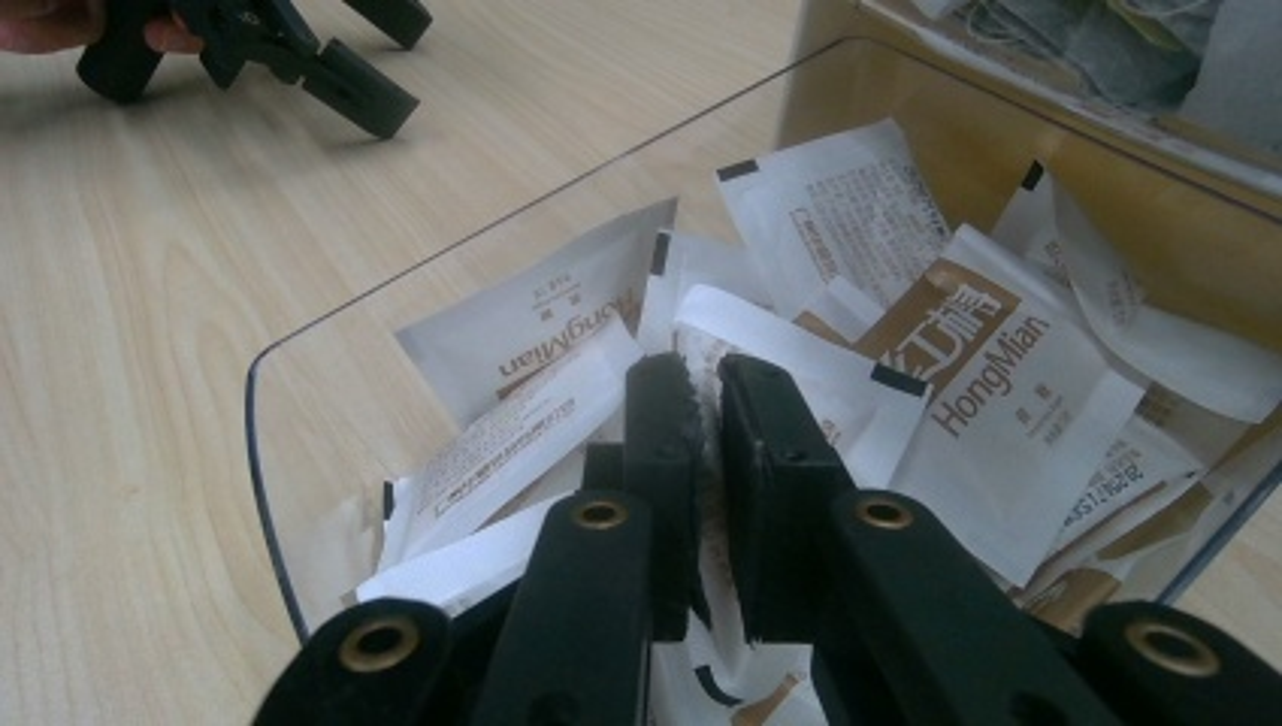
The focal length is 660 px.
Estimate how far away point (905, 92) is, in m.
0.158
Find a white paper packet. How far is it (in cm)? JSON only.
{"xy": [1035, 400], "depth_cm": 12.5}
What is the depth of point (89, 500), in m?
0.165
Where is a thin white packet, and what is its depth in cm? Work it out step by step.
Location: (829, 204)
Edges: (755, 253), (930, 195)
Span in the image = sqrt((930 - 755)**2 + (253 - 195)**2) = 184 px
True span ~ 4.5 cm
Distance = focal length * true span / span in the image = 660 * 4.5 / 184 = 16.1 cm
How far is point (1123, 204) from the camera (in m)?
0.129
